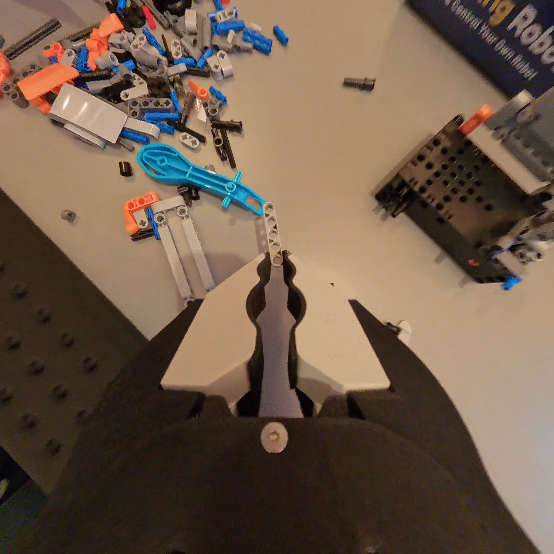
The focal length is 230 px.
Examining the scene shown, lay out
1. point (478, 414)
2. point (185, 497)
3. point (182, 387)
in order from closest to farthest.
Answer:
point (185, 497) → point (182, 387) → point (478, 414)

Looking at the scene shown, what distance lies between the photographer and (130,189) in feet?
0.571

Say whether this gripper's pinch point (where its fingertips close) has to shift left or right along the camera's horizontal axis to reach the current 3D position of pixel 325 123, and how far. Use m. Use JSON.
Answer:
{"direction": "right", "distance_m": 0.038}

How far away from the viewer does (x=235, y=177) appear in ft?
0.535

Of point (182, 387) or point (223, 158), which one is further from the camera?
point (223, 158)

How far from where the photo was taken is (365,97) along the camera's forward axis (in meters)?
0.187

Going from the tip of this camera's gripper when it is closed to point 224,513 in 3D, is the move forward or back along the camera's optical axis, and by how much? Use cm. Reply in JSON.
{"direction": "back", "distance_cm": 11.3}

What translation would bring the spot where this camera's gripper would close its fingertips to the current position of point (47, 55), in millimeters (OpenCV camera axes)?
(-171, -150, 20)

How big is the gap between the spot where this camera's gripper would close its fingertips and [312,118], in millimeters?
119

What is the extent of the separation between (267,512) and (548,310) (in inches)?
9.96

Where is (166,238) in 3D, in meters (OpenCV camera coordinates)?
(-0.078, -0.027, 0.164)

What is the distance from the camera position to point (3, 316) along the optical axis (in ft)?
0.476

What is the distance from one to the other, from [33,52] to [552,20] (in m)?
0.363

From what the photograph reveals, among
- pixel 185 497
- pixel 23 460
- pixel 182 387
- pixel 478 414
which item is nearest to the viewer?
pixel 185 497

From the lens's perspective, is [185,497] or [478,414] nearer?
[185,497]

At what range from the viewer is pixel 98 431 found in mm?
54

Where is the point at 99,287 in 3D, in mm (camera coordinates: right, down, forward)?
(-128, 8, 168)

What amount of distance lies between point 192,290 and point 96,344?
2.62 inches

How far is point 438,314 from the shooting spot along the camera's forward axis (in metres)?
0.176

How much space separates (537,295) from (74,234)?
1.158 feet

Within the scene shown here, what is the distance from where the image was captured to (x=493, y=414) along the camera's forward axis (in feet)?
0.564

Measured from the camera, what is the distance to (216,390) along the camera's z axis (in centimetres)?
6.4

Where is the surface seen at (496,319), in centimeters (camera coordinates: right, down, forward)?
(16.7, 3.2, 17.7)

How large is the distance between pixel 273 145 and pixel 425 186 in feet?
0.374

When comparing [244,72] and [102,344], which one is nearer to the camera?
[102,344]

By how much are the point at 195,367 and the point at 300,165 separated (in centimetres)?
16.6

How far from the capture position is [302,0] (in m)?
0.191
